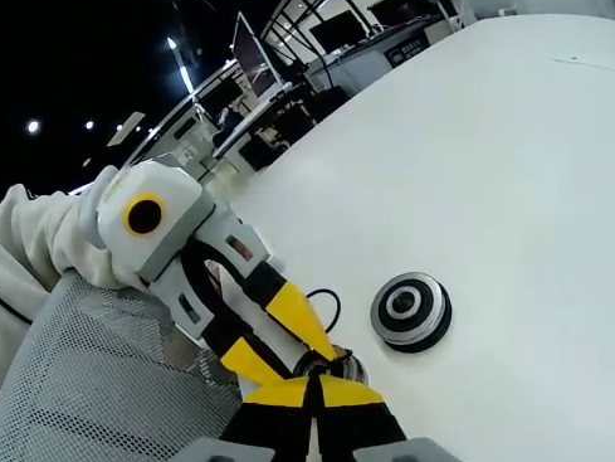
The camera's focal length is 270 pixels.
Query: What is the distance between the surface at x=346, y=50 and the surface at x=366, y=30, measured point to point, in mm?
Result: 459 mm
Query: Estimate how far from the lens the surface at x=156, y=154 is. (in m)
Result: 4.508 m
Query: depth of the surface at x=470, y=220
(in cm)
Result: 15.7 cm
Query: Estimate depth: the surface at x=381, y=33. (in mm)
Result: 1896 mm
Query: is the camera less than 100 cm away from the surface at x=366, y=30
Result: nope
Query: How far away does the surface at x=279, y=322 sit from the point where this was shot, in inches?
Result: 5.4 in
